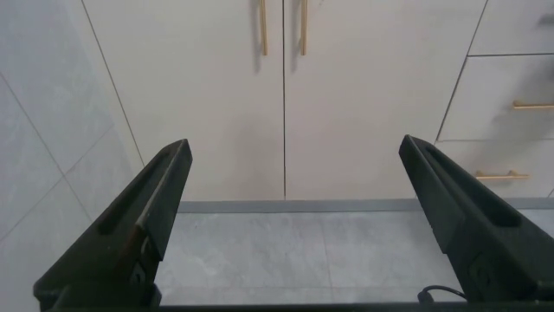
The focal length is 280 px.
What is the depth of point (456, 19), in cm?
53.2
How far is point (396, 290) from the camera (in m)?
0.73
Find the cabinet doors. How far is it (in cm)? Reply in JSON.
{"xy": [347, 95], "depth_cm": 63.3}
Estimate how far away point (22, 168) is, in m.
0.44
